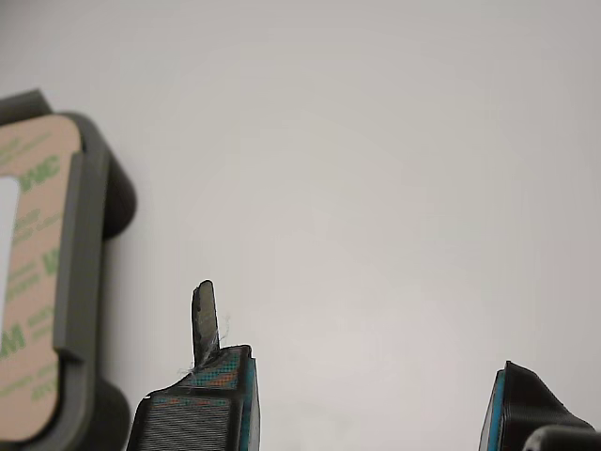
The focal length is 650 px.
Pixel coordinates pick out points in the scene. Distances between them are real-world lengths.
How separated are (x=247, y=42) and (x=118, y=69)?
8.1 cm

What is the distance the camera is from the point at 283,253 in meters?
0.303

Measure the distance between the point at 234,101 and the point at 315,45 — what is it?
0.190 feet

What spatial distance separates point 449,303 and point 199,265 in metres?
0.118

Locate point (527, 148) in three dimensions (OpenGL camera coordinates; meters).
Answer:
(0.109, 0.046, -0.309)

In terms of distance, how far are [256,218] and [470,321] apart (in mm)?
113

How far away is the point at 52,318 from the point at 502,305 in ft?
0.636

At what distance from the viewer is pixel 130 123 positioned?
0.347 metres

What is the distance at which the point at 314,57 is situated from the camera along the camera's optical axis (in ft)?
1.149

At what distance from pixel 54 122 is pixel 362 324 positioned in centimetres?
17.5

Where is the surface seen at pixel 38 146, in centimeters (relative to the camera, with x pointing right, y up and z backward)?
(-13.2, 4.5, -28.4)

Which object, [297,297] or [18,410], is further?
[297,297]

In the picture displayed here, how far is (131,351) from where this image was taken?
11.50 inches

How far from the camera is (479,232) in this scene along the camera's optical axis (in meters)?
0.293

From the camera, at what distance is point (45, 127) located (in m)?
0.288

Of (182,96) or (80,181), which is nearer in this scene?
(80,181)

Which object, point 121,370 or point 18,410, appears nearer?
point 18,410

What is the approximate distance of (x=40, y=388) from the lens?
9.12 inches

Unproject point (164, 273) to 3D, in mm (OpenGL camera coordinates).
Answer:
(-71, -17, -307)

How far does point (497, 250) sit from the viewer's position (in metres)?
0.288

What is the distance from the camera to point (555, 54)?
333 mm
